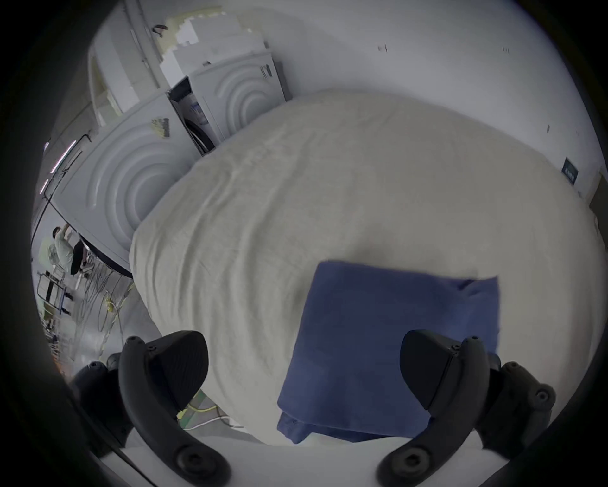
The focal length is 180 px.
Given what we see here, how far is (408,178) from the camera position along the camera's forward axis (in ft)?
0.907

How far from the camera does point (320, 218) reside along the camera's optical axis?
0.887ft

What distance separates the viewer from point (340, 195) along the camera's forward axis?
287mm

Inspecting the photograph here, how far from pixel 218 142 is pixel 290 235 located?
0.742 meters

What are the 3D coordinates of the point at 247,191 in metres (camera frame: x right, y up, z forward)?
(-0.116, 0.106, 0.344)

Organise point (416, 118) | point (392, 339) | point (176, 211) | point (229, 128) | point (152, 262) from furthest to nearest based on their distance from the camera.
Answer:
point (229, 128) → point (416, 118) → point (176, 211) → point (152, 262) → point (392, 339)

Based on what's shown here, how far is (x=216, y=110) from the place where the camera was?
59.1cm

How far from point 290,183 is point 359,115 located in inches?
15.11

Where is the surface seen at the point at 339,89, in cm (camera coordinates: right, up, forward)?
(19.7, 88.0, 76.2)

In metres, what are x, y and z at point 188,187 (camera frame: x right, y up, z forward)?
(-0.340, 0.166, 0.438)

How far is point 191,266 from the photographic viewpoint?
0.275m

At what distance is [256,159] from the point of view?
0.411m

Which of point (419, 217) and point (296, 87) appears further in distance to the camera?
point (296, 87)

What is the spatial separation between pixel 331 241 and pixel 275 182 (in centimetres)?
18.0

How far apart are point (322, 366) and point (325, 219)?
19.7 centimetres

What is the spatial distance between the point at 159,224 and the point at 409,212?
56.8 centimetres

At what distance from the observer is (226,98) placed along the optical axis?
1.966ft

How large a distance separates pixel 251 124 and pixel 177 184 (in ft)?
1.238

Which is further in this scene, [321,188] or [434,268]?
[321,188]

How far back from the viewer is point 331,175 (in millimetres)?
317

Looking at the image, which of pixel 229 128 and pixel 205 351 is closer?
pixel 205 351

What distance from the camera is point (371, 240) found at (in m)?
0.233

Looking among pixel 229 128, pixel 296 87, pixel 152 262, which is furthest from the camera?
pixel 296 87
